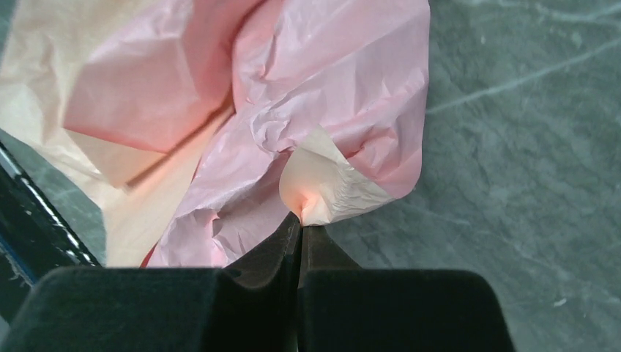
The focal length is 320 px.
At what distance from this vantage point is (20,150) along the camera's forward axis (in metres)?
0.277

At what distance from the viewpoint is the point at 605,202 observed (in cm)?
20.7

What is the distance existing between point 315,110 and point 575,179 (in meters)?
0.188

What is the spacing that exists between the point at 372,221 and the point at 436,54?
4.86 inches

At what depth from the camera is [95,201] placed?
260 millimetres

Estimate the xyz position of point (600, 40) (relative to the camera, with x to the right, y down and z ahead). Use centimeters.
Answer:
(17.7, -8.3, 19.6)

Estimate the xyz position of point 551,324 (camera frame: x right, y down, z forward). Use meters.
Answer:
(0.167, 0.106, 0.223)

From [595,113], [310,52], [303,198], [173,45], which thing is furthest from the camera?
[595,113]

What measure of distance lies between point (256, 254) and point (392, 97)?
0.096 meters

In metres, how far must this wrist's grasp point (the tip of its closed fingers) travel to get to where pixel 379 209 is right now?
0.098

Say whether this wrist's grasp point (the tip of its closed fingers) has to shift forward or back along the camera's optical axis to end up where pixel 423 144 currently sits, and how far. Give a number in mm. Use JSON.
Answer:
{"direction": "forward", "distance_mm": 72}

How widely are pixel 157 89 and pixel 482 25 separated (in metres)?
0.213

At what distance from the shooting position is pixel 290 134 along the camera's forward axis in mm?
138

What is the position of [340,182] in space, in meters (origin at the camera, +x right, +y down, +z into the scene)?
(0.009, 0.003, 0.120)

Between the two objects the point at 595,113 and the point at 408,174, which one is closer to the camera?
the point at 408,174

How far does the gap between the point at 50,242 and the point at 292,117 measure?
28.3 centimetres

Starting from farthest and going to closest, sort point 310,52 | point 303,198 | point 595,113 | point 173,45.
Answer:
1. point 595,113
2. point 173,45
3. point 310,52
4. point 303,198

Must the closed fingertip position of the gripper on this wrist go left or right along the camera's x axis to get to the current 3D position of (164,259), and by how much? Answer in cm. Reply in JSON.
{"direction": "left", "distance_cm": 6.1}

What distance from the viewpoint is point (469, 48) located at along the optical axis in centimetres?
20.9

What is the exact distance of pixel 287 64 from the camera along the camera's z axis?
0.158 m

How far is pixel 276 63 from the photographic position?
162 millimetres

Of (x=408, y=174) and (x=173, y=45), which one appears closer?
(x=408, y=174)

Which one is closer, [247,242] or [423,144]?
[247,242]

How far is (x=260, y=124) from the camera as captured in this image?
0.140m

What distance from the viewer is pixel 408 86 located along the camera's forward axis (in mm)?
147

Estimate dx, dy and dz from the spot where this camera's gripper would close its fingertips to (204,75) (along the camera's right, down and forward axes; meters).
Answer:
(-0.066, -0.082, 0.053)

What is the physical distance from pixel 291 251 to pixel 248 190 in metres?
0.050
